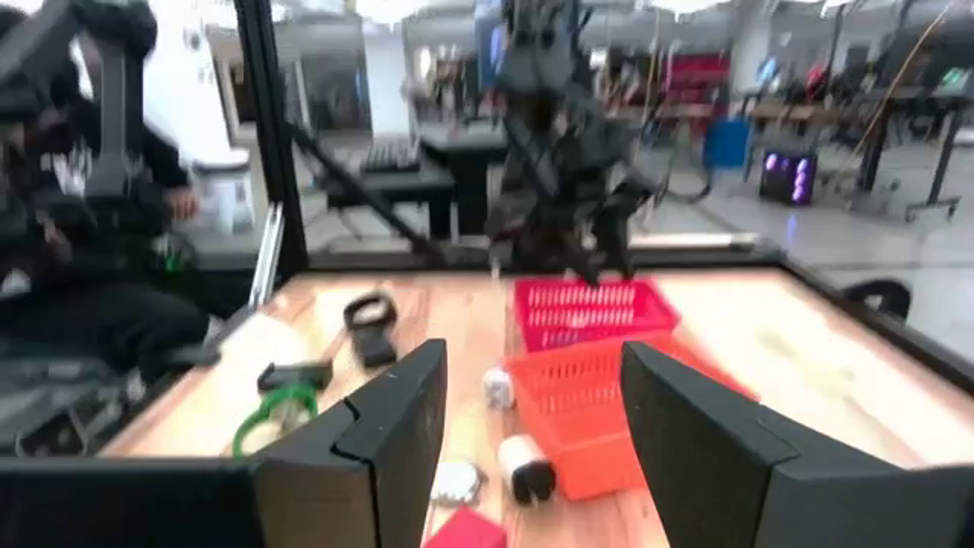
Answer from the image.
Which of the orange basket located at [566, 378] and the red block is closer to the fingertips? Nearer: the red block
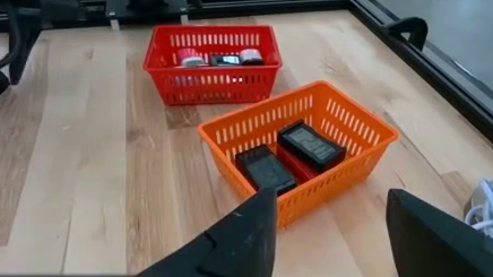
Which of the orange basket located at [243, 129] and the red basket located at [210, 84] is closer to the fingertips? Nearer: the orange basket
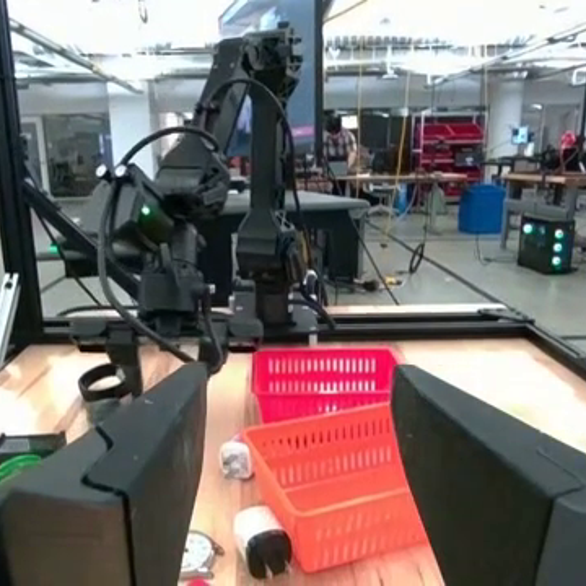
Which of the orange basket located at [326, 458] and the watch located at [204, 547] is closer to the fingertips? Nearer: the watch
